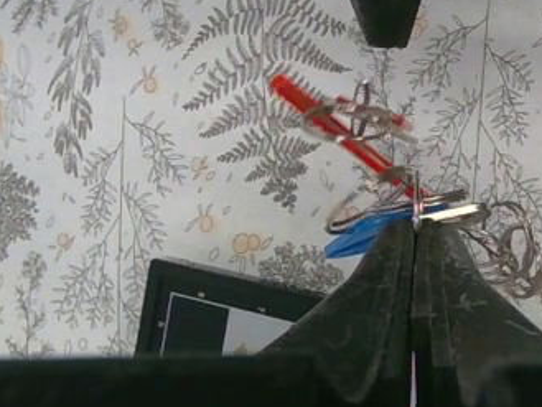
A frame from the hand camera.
> Can you tell me whether the spot at [394, 356] or the spot at [460, 137] is closer to the camera? Reply in plain English.
It's the spot at [394, 356].
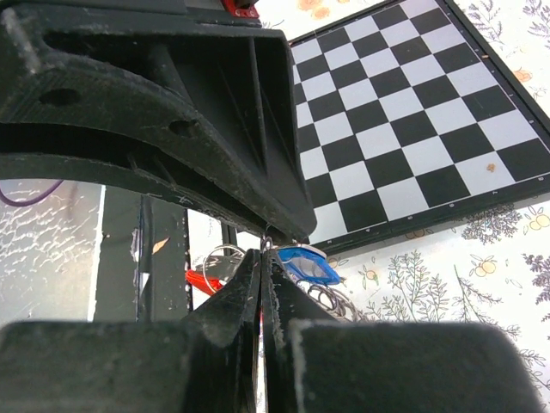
> Can you tell me whether the spot at [463, 305] or the spot at [54, 40] is closer to the camera? Reply in plain English.
It's the spot at [54, 40].
